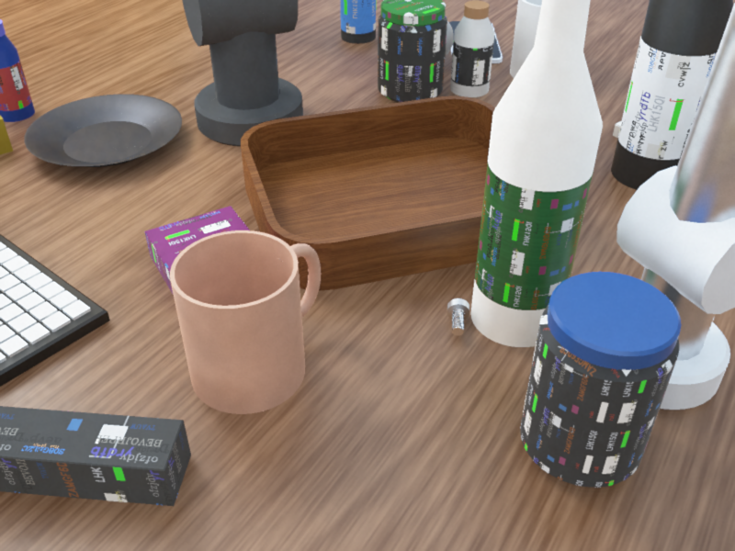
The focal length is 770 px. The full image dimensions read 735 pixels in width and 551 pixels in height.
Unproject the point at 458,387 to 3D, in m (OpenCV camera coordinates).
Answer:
(0.071, 0.086, 0.595)

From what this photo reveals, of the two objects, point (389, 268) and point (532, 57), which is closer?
point (532, 57)

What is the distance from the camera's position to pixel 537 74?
507mm

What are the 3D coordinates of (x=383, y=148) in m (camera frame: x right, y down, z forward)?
(0.018, -0.146, 0.881)

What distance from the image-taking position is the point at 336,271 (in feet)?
2.22

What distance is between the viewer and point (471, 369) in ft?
2.00

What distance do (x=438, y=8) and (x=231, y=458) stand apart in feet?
2.01

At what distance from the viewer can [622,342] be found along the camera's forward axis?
45.1cm

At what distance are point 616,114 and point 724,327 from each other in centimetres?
39.0

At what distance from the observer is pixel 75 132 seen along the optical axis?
90.8 cm

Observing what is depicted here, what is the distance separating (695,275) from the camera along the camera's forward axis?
497mm

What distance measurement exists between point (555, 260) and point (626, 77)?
56.6cm

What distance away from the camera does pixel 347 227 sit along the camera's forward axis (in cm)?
75.8

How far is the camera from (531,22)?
0.97 metres

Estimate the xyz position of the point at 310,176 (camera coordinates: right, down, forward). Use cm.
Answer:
(-6.1, -10.7, 83.2)

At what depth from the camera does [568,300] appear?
1.574 ft

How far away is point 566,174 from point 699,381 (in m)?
0.18

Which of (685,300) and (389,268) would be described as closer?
(685,300)

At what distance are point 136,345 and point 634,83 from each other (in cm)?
54.0

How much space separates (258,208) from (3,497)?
0.33 meters
